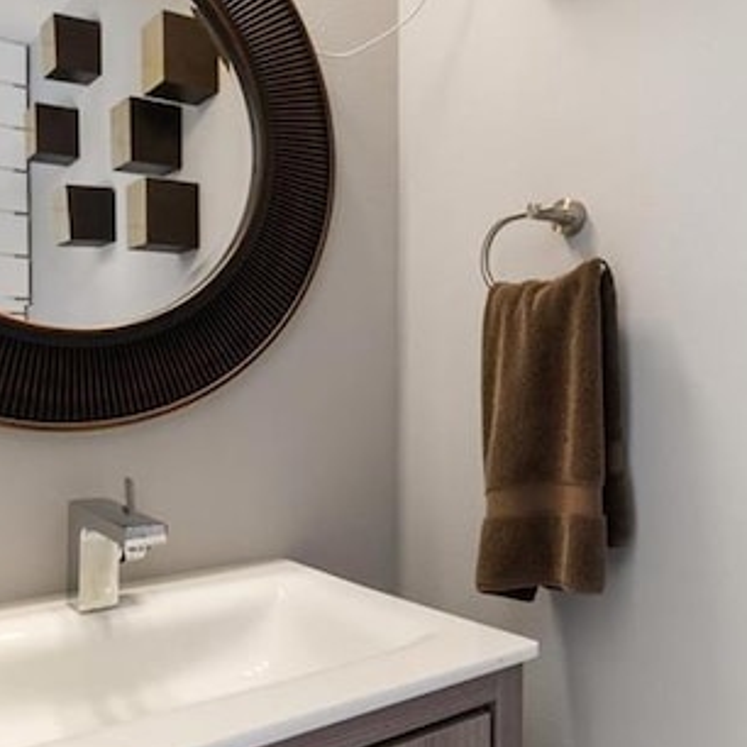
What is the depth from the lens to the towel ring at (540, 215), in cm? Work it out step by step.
Edges: (479, 261), (585, 207)
True size across the line of sight: about 16.3 cm
Size in pixels = sqrt((585 - 479)^2 + (261 - 207)^2) = 119 px
Focal length: about 970 px
Depth = focal length * true size / size in pixels = 970 * 16.3 / 119 = 132.9 cm
